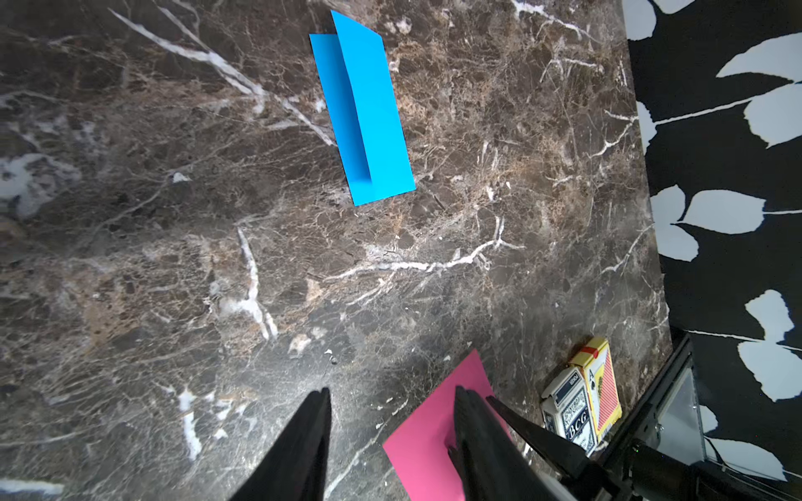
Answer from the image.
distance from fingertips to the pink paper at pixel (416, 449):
182 millimeters
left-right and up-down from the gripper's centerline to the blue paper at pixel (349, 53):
left 31 millimeters / up 111 millimeters
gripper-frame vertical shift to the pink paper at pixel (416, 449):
down 165 millimeters
